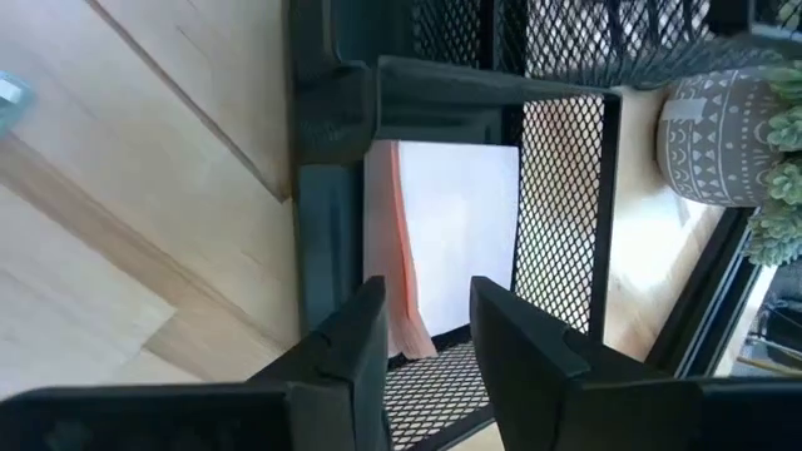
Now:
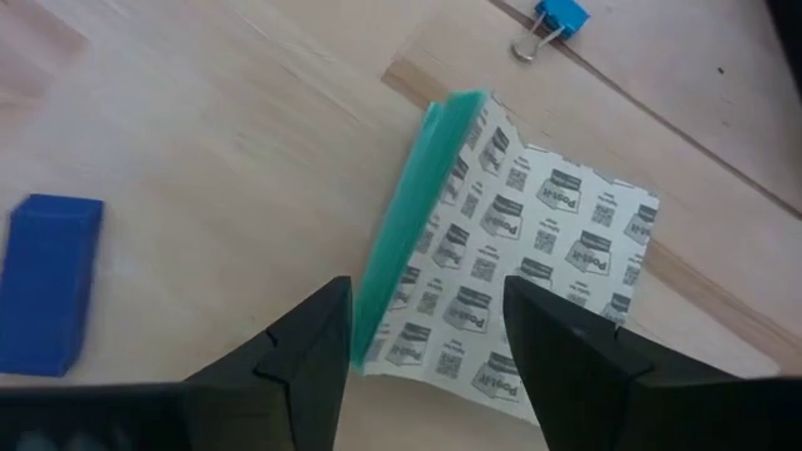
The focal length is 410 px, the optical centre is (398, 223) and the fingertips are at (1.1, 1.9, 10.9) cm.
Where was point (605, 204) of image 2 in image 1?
out of view
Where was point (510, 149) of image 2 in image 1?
out of view
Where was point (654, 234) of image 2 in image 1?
[20, 133]
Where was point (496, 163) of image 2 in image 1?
out of view
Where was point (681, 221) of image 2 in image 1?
[61, 121]
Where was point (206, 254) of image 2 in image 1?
out of view
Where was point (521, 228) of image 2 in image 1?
out of view
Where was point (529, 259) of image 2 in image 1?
out of view
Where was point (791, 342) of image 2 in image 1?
[190, 281]
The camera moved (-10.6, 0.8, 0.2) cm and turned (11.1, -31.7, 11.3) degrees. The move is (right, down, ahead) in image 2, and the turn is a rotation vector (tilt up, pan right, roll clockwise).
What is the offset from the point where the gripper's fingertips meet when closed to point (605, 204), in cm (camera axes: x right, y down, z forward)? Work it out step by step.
Same point in image 1: out of view, so can't triangulate
Depth: about 12.8 cm
Right of the camera = (x - centre x) * depth / focal length = (605 - 398) * 12.8 / 410 = 6.5 cm
Down from the camera = (y - centre y) * depth / focal length = (204 - 223) * 12.8 / 410 = -0.6 cm
Offset = (right, down, depth) - fingertips = (6.5, -0.6, 12.8) - (1.1, 1.9, 10.9) = (5.4, -2.5, 1.9) cm
Would closing now pinch that exact spot? no
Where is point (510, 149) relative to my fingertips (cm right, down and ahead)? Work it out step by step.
Same point in image 1: out of view, so can't triangulate
Depth: about 12.3 cm
Right of the camera = (x - centre x) * depth / focal length = (510 - 398) * 12.3 / 410 = 3.4 cm
Down from the camera = (y - centre y) * depth / focal length = (149 - 223) * 12.3 / 410 = -2.2 cm
Offset = (right, down, depth) - fingertips = (3.4, -2.2, 12.3) - (1.1, 1.9, 10.9) = (2.3, -4.1, 1.4) cm
Would closing now pinch that exact spot? no
